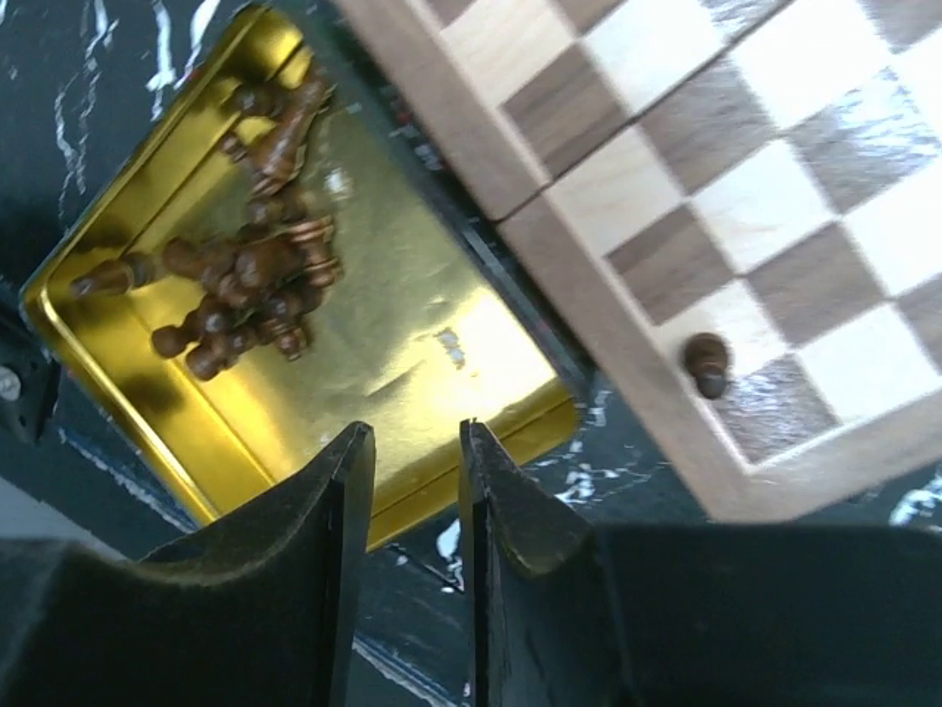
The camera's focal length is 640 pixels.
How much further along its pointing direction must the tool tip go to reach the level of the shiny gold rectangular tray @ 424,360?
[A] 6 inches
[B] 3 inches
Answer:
B
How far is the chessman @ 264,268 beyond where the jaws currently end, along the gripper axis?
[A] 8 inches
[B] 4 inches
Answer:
B
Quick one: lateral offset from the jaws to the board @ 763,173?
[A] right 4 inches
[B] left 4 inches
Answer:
A
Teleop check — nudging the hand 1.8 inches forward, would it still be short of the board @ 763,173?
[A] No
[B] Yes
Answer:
B
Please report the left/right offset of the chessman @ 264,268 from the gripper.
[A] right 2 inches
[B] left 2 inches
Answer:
B
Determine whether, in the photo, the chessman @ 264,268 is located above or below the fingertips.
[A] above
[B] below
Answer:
A
